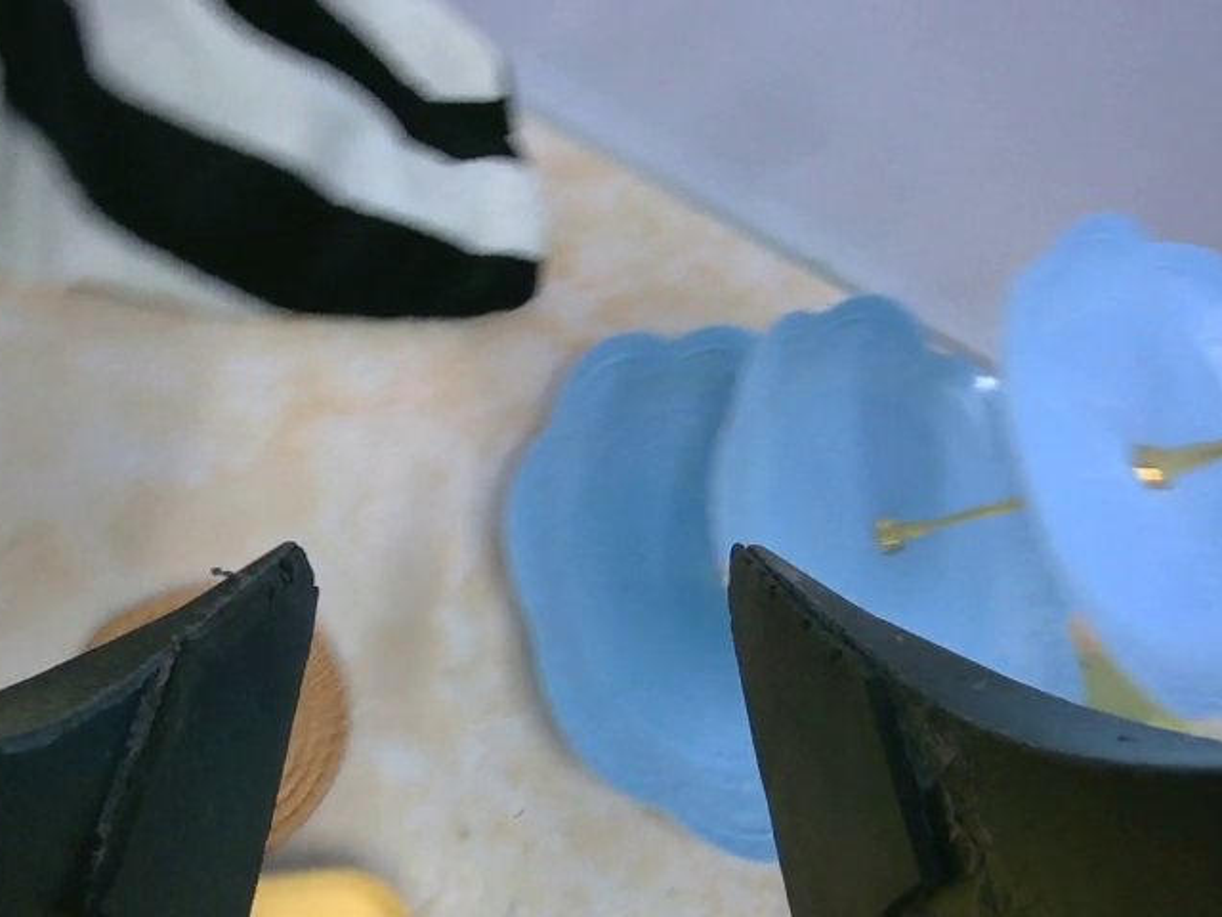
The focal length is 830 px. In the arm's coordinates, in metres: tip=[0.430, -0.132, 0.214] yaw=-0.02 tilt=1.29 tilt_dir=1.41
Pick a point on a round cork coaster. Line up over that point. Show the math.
Round cork coaster: pixel (317, 746)
Spot straight below the gripper: (287, 687)
Gap right in the image: about 0.013 m
Gap up in the image: about -0.021 m
Image right, in the arm's axes = (cos(yaw), sin(yaw)) = (cos(-0.02), sin(-0.02)) = (1.000, -0.020)
Image up, in the arm's axes = (-sin(yaw), cos(yaw)) = (0.020, 1.000)
Move = gap right * image right + gap up * image up = 0.013 * (1.000, -0.020) + (-0.021) * (0.020, 1.000) = (0.013, -0.021) m
Target = tip + move = (0.430, -0.132) + (0.013, -0.021) = (0.443, -0.153) m
Length of the move = sqrt(0.013^2 + (-0.021)^2) = 0.025 m
Lined up before the move (within 0.02 m)? 0.025 >= 0.02, so no
